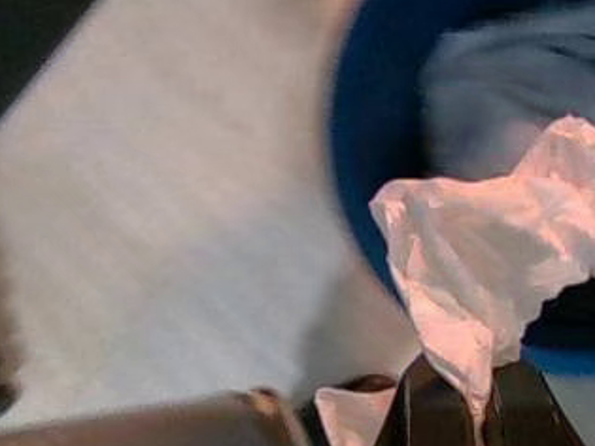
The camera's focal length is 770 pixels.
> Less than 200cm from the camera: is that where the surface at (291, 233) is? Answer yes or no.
yes
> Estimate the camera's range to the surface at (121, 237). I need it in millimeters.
Around 836mm.
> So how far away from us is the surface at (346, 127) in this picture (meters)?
That's 0.453m.
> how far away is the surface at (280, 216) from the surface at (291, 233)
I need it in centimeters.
They're about 2.1cm apart.
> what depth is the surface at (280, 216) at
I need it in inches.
30.0in, roughly.
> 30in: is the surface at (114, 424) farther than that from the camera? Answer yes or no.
no
